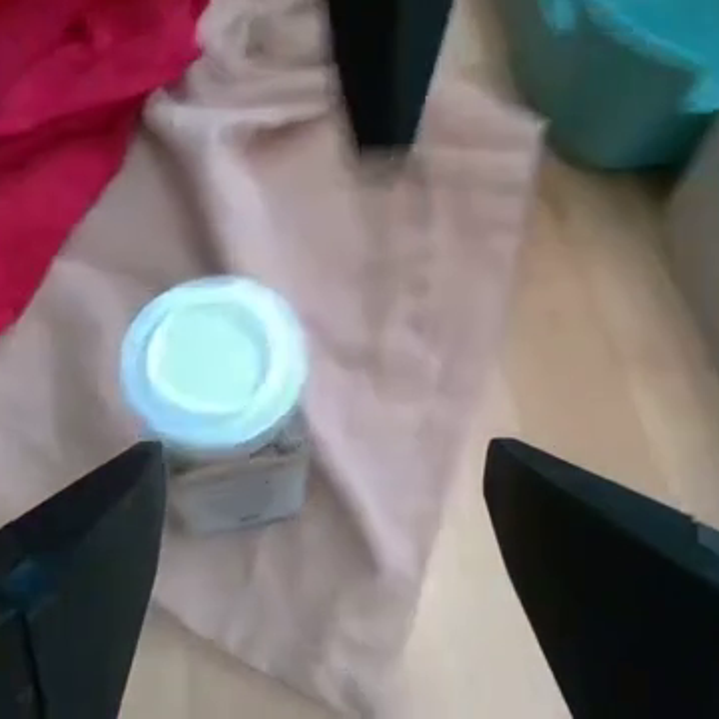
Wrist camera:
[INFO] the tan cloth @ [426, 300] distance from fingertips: 17.7 cm
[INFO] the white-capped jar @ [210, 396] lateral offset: 2.4 cm left
